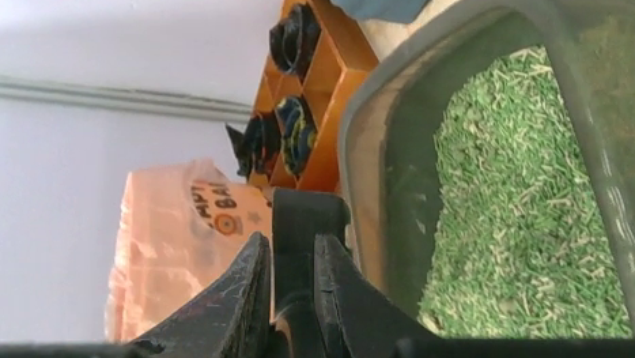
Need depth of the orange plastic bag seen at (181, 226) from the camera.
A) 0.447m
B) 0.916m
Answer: A) 0.447m
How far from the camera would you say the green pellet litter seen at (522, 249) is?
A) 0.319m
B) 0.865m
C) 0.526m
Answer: A) 0.319m
